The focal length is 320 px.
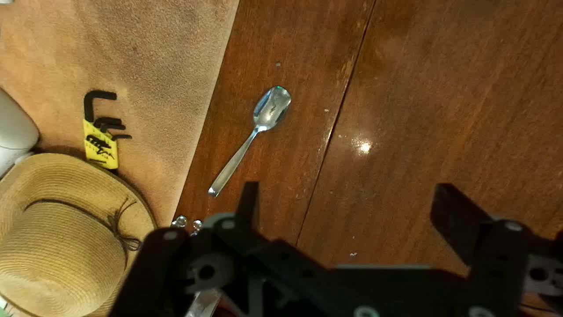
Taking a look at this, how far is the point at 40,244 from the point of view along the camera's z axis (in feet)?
1.439

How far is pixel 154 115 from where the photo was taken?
0.472m

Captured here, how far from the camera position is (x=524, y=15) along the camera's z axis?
352 millimetres

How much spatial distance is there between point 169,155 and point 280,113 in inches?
7.41

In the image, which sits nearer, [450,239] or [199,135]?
[450,239]

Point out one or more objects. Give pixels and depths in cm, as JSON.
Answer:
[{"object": "worktop", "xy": [431, 105], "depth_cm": 40.4}]

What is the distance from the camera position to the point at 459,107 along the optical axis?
0.398 metres

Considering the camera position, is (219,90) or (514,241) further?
(219,90)

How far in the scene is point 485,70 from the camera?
1.240 feet

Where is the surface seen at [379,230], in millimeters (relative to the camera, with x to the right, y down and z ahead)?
(142, 106, 482)

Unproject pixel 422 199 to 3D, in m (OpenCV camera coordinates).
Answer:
(0.194, 0.056, 0.452)

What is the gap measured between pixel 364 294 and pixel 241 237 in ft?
0.151

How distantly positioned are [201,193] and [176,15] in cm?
25.8

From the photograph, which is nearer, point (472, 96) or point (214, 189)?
point (472, 96)

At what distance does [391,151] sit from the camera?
0.434 m

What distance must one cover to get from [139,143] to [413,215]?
0.422 metres

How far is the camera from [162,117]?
47.2 centimetres

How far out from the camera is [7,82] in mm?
494
